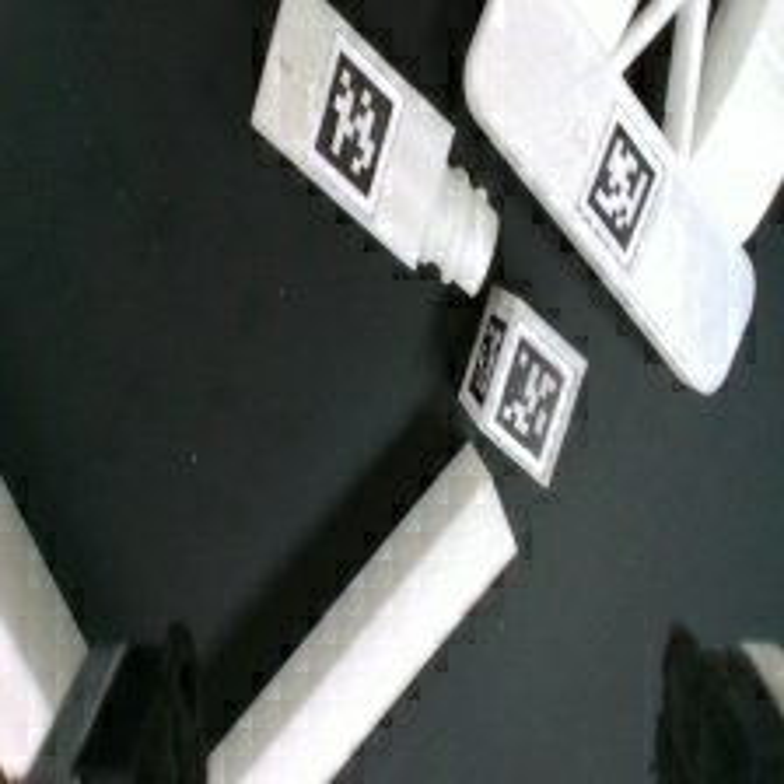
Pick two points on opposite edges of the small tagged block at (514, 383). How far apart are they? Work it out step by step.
Physical span ~ 4.0 cm
Edge pixels: (469, 369), (572, 403)
Span in the image = sqrt((572 - 469)**2 + (403 - 369)**2) = 108 px
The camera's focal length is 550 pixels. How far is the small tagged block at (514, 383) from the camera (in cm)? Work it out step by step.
Depth = focal length * physical span / span in the image = 550 * 4.0 / 108 = 20.4 cm
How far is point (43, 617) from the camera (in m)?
0.199
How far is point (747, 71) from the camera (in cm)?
20.5
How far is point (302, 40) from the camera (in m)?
0.177
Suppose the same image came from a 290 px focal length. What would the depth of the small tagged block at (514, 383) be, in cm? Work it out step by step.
Depth = focal length * physical span / span in the image = 290 * 4.0 / 108 = 10.7 cm
